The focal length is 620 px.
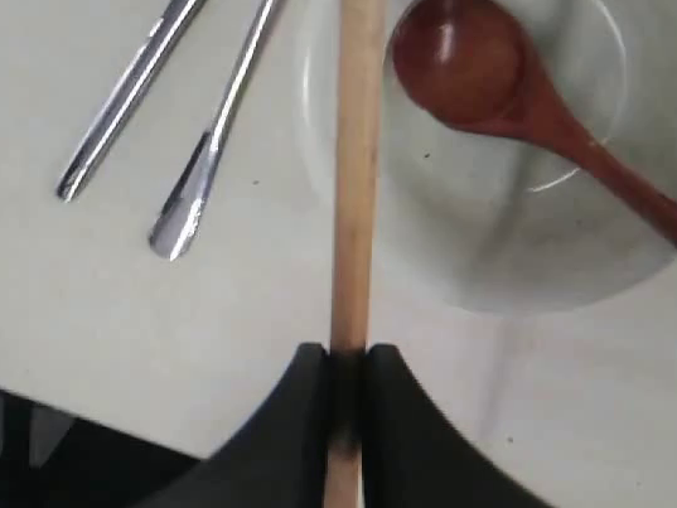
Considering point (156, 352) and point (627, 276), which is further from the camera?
point (156, 352)

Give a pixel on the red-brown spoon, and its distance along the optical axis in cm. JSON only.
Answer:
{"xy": [459, 58], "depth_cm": 19.2}

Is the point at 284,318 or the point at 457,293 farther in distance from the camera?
the point at 284,318

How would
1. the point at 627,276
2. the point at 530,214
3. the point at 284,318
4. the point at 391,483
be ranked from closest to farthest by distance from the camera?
1. the point at 391,483
2. the point at 627,276
3. the point at 530,214
4. the point at 284,318

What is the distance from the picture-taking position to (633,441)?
23.8 cm

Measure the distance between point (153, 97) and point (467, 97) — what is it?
13.5cm

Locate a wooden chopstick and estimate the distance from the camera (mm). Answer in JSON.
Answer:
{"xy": [358, 145], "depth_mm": 101}

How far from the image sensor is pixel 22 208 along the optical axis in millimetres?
289

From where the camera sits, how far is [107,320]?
0.29 meters

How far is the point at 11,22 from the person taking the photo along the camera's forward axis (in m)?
0.27

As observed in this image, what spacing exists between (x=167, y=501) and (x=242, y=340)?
211mm

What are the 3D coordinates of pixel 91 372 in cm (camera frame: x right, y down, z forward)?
(-11.9, 5.7, 30.1)

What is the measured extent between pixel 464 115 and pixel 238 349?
144 millimetres

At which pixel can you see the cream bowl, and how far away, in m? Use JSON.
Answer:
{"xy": [484, 277], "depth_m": 0.198}

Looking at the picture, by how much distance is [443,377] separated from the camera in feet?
0.83

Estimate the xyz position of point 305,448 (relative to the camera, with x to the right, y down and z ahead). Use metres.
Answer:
(-0.004, 0.024, 0.079)

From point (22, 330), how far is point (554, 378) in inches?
9.71

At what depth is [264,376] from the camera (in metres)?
0.28

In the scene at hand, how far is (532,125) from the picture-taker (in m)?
0.19

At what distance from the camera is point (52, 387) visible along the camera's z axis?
12.22 inches
